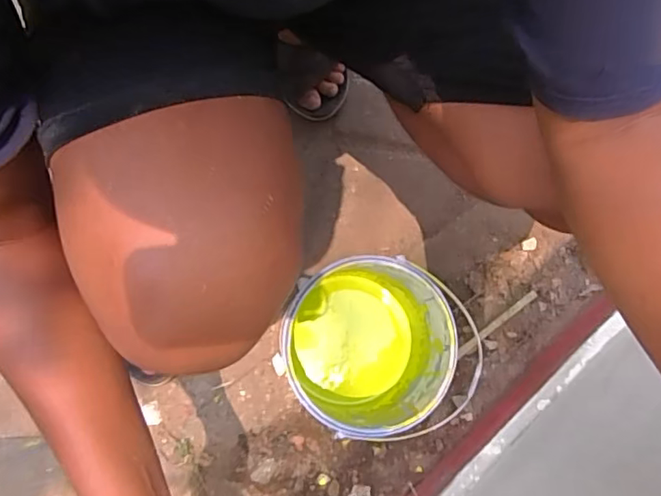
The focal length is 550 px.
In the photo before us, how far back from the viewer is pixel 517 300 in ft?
2.507

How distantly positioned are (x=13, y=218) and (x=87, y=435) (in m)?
0.157

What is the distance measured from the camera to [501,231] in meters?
0.774

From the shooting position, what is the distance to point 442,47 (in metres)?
0.464

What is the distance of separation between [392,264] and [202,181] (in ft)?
1.139

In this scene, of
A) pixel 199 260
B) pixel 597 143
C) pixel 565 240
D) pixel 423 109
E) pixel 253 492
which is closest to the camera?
pixel 199 260

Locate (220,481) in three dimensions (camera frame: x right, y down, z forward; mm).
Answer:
(-143, 302, 709)

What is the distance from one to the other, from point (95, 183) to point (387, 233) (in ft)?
1.804

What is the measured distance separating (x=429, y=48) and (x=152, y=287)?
33.4 cm

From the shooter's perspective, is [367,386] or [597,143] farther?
[367,386]

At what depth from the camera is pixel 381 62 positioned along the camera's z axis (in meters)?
0.495

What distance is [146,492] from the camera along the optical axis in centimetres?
37.1

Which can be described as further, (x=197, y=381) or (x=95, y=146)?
(x=197, y=381)

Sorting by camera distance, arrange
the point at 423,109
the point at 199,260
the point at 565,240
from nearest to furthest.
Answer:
1. the point at 199,260
2. the point at 423,109
3. the point at 565,240

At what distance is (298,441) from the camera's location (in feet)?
2.355

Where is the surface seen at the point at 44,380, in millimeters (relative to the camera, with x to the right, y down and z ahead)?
(-198, 91, 379)

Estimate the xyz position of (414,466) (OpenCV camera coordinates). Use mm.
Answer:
(109, 284, 712)

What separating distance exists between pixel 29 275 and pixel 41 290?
13mm

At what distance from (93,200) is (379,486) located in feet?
1.922

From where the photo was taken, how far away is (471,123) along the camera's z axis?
1.555ft

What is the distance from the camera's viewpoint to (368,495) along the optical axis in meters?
0.708

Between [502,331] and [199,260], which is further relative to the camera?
[502,331]

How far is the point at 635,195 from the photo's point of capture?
312 millimetres
